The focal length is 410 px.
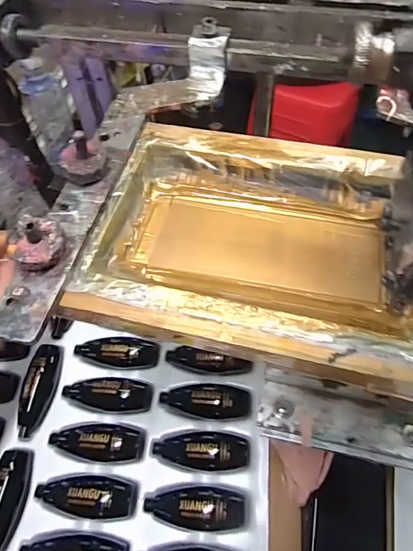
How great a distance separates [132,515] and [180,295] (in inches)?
12.80

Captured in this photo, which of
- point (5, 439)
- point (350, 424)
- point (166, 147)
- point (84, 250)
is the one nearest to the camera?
point (84, 250)

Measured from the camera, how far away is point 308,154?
11.39 inches

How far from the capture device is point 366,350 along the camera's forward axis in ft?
0.715

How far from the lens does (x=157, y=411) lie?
1.633 ft

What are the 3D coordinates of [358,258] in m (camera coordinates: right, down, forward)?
(0.101, -0.012, 0.269)

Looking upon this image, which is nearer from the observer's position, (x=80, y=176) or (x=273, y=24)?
(x=80, y=176)

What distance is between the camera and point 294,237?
283 mm

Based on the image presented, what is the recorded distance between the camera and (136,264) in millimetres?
276

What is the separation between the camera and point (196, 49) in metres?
0.317

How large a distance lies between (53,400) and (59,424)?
0.028 metres

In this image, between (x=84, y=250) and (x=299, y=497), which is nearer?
(x=84, y=250)

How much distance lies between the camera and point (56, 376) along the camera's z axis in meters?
0.522

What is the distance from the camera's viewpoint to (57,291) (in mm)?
237

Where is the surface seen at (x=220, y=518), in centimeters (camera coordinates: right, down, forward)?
(1.4, 23.4, 42.9)

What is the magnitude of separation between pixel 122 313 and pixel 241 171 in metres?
0.136

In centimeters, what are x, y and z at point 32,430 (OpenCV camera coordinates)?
(-20.0, 17.5, 50.1)

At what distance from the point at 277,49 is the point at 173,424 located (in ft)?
1.333

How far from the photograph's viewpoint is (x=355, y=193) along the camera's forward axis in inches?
11.15

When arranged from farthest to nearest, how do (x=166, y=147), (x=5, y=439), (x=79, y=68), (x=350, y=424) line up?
(x=5, y=439)
(x=79, y=68)
(x=350, y=424)
(x=166, y=147)

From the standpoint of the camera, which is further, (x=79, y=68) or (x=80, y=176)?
(x=79, y=68)

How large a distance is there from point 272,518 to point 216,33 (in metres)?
0.471

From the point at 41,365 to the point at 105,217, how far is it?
31.9 centimetres
